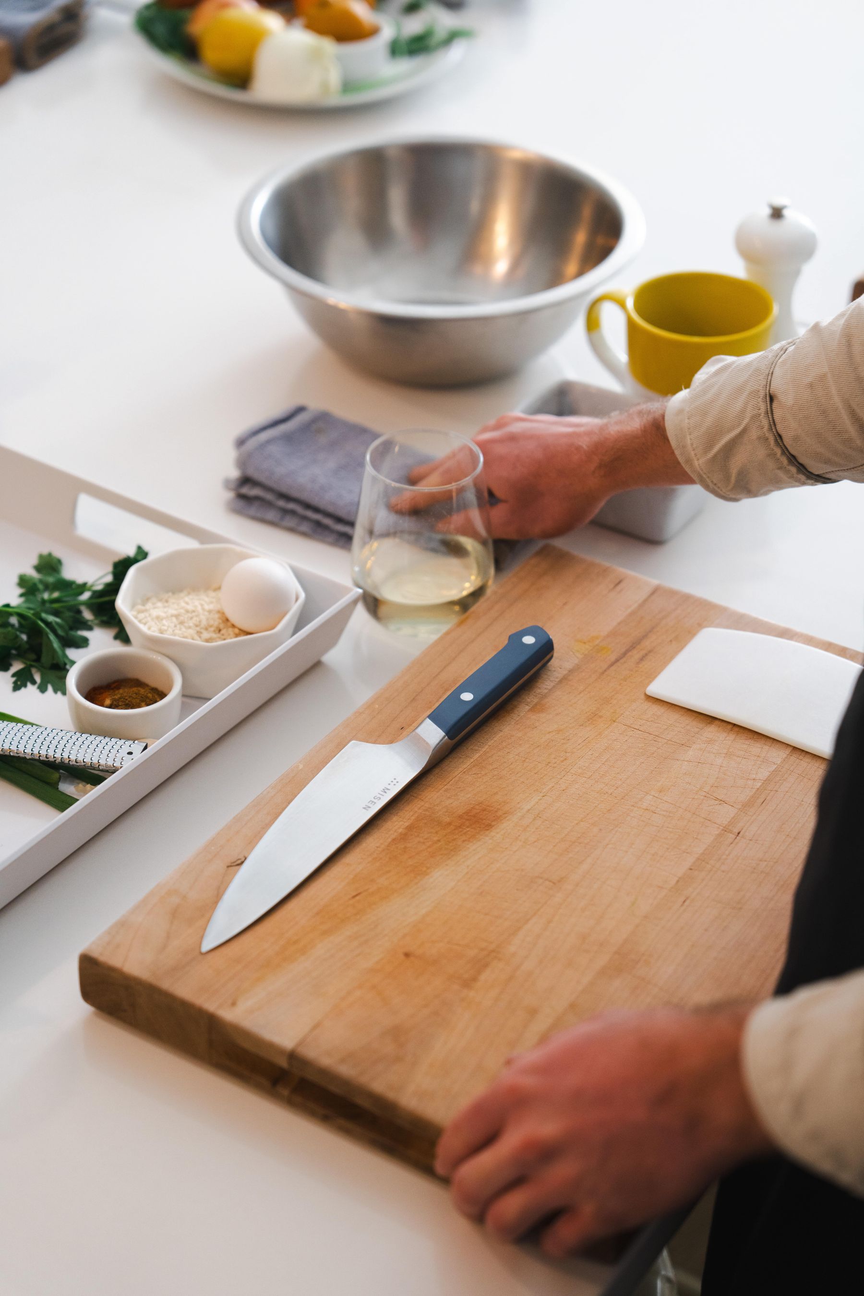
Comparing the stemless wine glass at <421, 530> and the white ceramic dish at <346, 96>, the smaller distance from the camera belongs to the stemless wine glass.
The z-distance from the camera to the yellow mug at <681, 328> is 1238 millimetres.
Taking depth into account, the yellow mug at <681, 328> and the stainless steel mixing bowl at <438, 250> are 303 millimetres apart.
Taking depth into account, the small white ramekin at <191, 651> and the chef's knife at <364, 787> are 147 millimetres apart.
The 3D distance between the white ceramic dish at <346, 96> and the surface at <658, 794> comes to 1008 millimetres.
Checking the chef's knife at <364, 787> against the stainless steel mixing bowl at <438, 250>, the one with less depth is the chef's knife.
